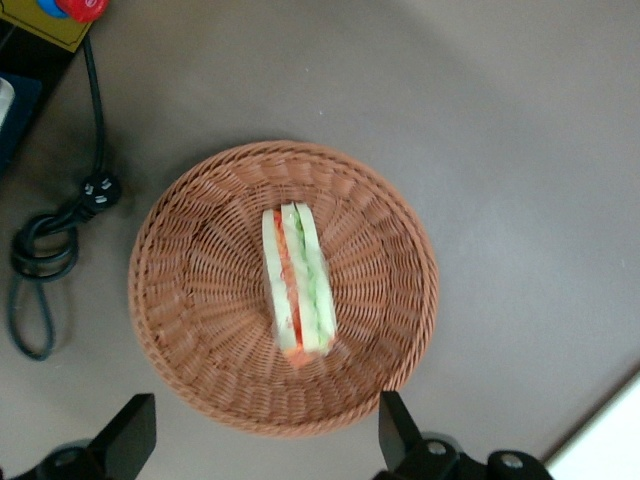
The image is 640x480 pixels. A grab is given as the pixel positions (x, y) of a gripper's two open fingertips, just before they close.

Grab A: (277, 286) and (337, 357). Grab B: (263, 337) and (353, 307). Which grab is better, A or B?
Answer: B

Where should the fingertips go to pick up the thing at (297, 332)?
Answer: [[263, 330], [341, 292]]

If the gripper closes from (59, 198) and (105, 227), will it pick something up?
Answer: Yes

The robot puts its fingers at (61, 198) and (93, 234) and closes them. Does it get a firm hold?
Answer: Yes

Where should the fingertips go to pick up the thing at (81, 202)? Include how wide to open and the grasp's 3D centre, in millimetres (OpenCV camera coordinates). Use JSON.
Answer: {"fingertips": [[58, 198], [100, 230]], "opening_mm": 51, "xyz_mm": [-248, -31, 393]}

